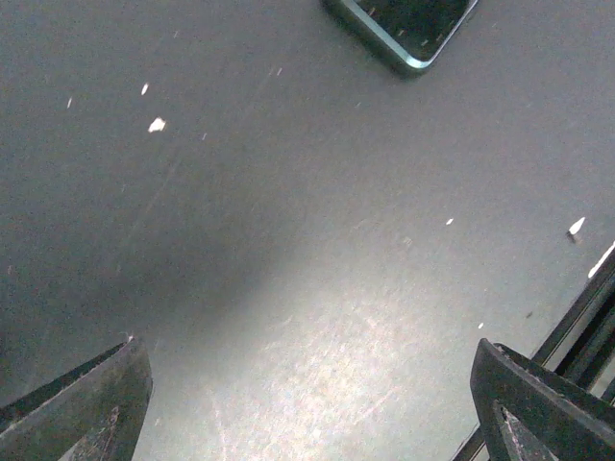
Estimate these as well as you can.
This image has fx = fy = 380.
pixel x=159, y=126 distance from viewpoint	17 cm.
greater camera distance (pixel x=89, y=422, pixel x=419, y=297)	Pixel x=419, y=297.
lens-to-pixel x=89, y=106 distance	17 cm.
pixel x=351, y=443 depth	18 cm.
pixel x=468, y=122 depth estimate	22 cm.
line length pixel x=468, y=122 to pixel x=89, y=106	20 cm.
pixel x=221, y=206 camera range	18 cm.
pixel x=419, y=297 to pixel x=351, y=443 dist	8 cm.
